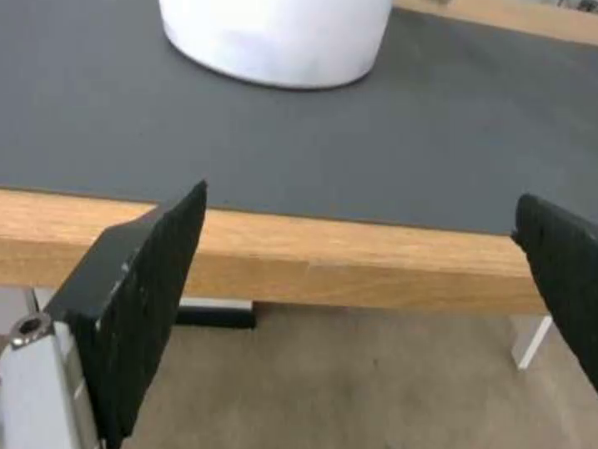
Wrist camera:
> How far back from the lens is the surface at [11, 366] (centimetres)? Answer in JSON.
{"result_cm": 7.2}
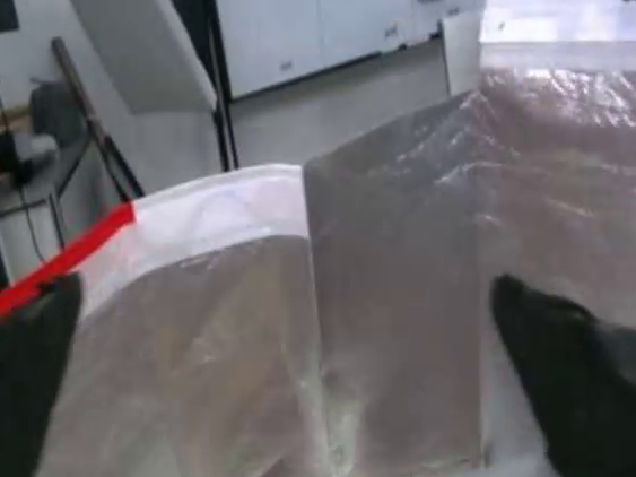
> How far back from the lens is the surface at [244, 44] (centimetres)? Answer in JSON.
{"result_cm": 262.7}
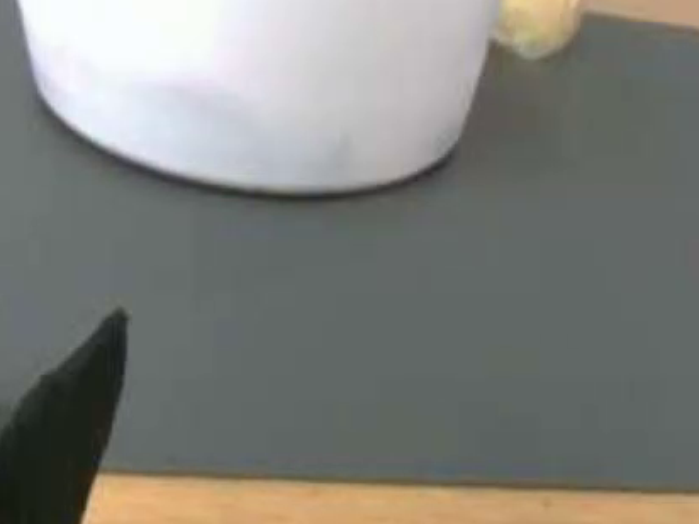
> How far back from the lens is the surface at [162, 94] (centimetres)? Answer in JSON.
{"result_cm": 29.6}
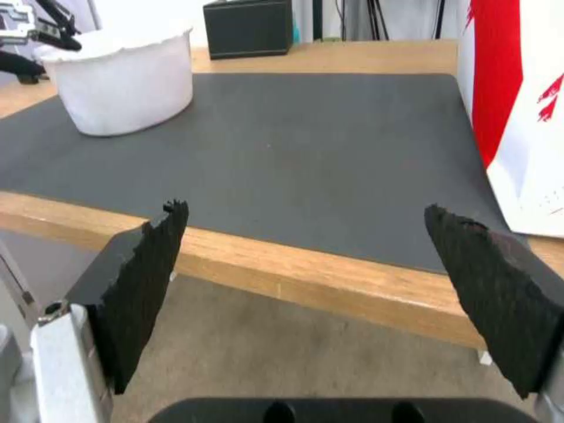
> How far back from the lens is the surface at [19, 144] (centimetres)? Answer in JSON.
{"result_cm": 47.9}
